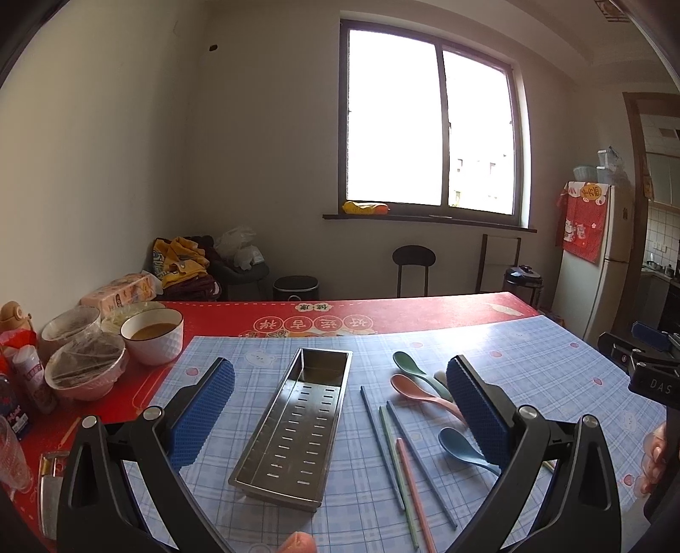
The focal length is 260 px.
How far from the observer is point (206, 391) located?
8.3 cm

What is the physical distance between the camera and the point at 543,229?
5.018ft

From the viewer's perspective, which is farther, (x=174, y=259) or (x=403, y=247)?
(x=403, y=247)

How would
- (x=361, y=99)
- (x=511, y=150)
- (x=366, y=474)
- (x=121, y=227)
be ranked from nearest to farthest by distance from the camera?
(x=366, y=474)
(x=121, y=227)
(x=361, y=99)
(x=511, y=150)

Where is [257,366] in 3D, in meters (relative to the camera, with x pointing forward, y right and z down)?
(0.455, -0.149, 0.154)

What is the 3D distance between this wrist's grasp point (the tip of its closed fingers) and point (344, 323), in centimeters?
50.4

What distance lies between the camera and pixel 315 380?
422 mm

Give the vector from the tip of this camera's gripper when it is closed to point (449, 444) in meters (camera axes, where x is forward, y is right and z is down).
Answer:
(0.135, 0.142, 0.171)

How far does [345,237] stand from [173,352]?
112.7 cm

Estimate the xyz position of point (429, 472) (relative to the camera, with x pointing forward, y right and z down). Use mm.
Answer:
(241, 111, 228)

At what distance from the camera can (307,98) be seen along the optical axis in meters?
1.191

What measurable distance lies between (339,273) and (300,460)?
1.241 m

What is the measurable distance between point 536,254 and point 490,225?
55.3 centimetres

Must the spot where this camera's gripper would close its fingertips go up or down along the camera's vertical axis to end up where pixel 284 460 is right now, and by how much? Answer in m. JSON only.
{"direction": "down", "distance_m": 0.184}

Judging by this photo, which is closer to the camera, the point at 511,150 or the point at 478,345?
the point at 478,345

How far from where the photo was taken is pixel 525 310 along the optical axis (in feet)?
2.204

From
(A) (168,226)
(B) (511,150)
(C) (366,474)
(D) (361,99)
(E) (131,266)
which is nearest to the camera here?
(C) (366,474)

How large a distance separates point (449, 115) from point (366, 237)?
1048mm

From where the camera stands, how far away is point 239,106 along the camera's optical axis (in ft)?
3.787

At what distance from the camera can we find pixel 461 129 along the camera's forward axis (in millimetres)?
1424

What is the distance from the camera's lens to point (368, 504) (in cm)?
20.7

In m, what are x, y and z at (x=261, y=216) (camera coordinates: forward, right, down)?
(1.345, -0.415, -0.360)

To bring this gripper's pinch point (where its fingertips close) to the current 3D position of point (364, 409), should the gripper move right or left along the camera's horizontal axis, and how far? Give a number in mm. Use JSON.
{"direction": "right", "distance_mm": 40}

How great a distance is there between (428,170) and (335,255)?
2.676 ft

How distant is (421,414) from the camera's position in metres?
0.341

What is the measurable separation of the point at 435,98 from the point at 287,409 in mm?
1860

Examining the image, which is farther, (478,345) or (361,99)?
(361,99)
